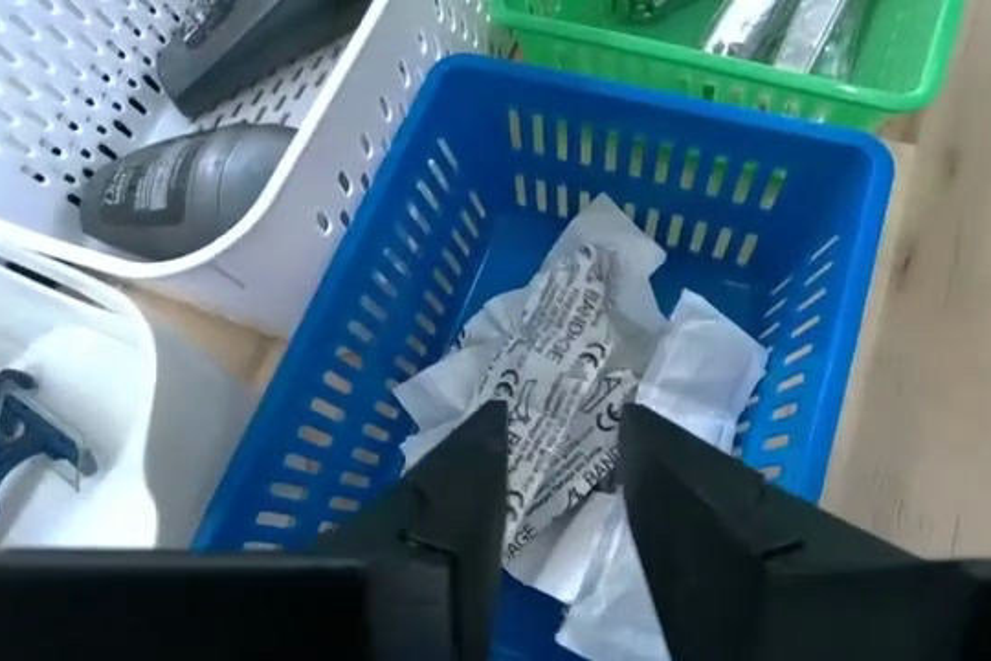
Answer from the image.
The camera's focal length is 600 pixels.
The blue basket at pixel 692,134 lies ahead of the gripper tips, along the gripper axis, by 5.6 centimeters.
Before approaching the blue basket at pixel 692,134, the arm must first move 3.3 centimeters right and 5.2 centimeters up.
